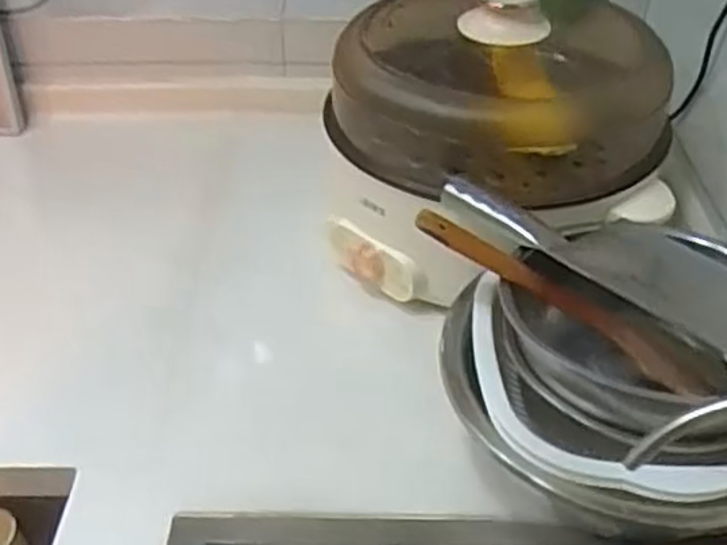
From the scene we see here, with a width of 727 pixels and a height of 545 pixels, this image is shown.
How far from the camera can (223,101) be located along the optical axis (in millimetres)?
1108

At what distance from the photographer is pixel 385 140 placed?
80.8 cm

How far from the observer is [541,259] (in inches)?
25.86

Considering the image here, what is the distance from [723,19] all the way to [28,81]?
33.43 inches

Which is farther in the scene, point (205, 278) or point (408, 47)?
point (205, 278)

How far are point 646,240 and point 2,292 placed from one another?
0.833 meters

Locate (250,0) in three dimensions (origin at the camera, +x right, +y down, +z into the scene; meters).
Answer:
(-0.151, -0.362, 1.097)

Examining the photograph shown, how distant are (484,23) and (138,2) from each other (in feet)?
1.886

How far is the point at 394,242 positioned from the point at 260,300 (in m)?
0.252

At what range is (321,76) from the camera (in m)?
1.085

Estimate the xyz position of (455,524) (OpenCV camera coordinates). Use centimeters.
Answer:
(7.3, 20.0, 65.9)

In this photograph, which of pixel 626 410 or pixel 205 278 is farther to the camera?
pixel 205 278

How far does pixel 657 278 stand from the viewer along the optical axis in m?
0.672

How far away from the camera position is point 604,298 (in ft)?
2.092

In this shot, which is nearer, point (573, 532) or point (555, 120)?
point (573, 532)

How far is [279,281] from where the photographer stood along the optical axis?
3.153 ft

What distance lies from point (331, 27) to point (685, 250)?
573 mm

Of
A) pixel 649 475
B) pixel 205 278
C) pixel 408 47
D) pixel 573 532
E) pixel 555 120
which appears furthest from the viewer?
pixel 205 278

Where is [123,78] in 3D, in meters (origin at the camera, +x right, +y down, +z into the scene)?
(-0.322, -0.260, 1.104)

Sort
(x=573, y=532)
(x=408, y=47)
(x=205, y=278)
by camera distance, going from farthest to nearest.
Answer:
(x=205, y=278) > (x=408, y=47) > (x=573, y=532)

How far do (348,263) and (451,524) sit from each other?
0.983 feet

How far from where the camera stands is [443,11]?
35.09 inches

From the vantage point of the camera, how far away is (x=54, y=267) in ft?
3.611
